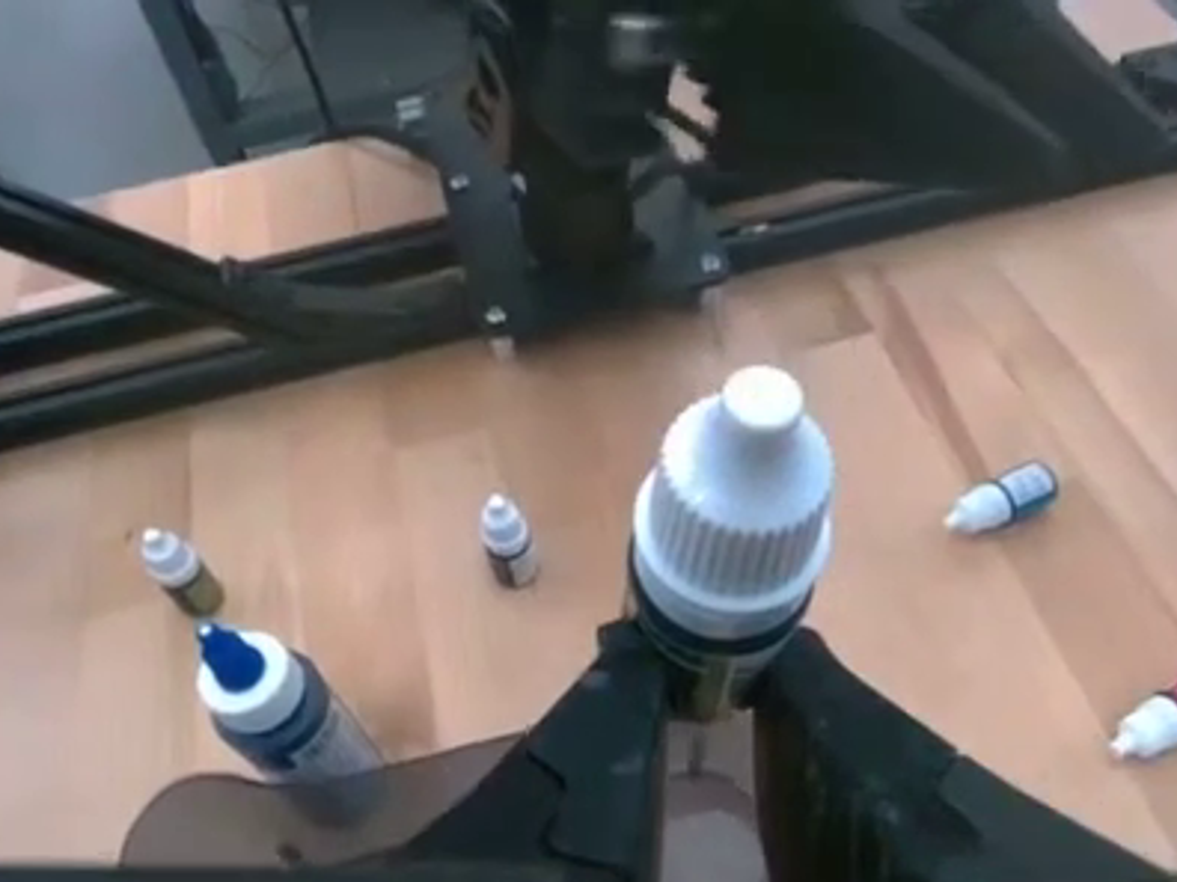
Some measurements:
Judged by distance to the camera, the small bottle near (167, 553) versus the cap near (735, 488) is farther.
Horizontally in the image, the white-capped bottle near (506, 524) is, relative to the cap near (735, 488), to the left.
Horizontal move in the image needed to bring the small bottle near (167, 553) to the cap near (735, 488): right.
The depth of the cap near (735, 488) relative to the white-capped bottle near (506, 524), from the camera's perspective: closer.
